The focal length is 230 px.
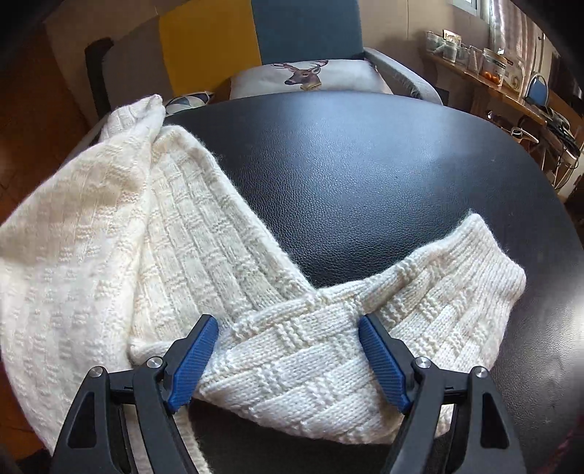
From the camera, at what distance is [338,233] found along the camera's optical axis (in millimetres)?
146

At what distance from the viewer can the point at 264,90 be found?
517 mm

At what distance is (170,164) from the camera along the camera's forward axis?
0.193 metres

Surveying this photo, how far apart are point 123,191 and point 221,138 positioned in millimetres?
135

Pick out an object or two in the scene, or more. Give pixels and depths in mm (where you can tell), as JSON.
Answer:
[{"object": "cluttered wooden shelf", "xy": [492, 69]}, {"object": "cream knitted sweater", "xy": [91, 255]}, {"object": "deer-print cushion", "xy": [306, 76], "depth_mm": 498}, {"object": "black leather tabletop", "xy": [365, 156], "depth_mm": 186}]

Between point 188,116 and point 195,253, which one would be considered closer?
point 195,253

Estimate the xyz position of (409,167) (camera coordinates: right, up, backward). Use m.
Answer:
(0.113, 0.079, -0.173)

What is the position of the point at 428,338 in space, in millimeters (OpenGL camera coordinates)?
(74, -44, -94)

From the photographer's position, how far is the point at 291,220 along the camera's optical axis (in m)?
0.155

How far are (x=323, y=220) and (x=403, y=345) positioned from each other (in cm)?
9.8

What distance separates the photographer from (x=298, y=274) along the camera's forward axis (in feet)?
0.419

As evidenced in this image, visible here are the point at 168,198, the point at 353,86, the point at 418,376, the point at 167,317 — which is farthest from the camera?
the point at 353,86

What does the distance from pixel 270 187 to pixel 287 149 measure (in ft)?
0.187

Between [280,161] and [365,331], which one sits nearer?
[365,331]

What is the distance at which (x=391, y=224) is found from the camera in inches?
5.74

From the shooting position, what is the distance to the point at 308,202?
0.162 meters

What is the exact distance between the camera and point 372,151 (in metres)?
0.189

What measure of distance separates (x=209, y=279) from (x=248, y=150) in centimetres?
14.6
